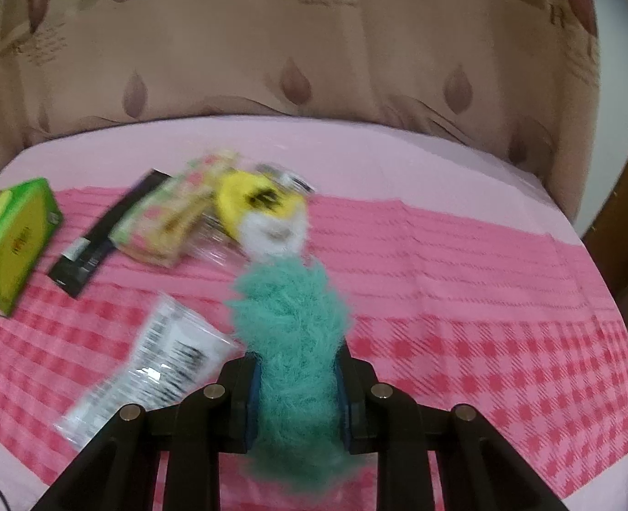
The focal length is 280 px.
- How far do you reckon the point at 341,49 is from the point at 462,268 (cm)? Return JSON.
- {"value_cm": 31.0}
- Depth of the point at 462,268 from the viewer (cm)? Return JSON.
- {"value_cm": 24.0}
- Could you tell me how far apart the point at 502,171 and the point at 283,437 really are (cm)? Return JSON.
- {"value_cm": 53.6}
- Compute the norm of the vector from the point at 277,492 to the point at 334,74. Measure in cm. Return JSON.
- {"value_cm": 43.6}
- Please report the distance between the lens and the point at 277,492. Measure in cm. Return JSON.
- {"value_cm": 10.5}
